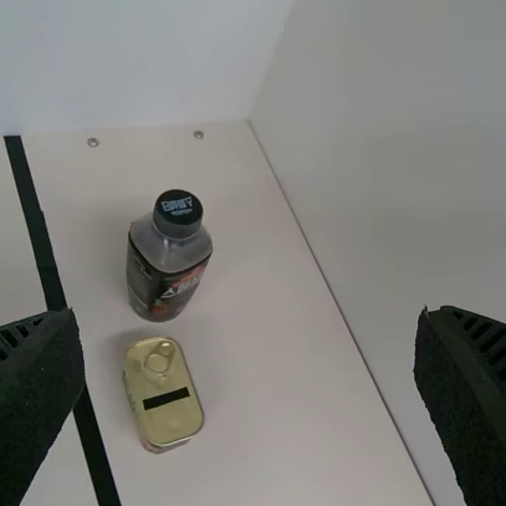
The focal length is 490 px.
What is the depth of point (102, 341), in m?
0.50
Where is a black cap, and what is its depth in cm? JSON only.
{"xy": [177, 210], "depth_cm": 40.4}
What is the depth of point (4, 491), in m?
0.08
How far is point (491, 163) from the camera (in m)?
0.40
